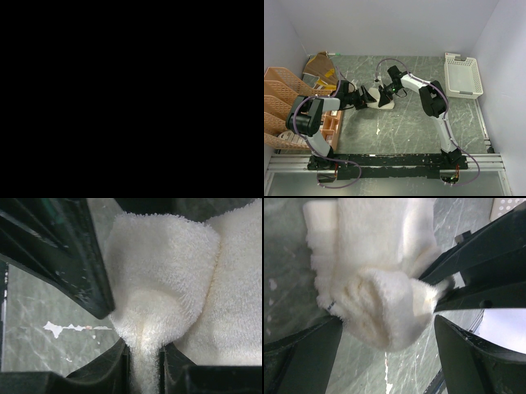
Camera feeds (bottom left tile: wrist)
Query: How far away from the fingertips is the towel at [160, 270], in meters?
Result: It's 0.056 m.
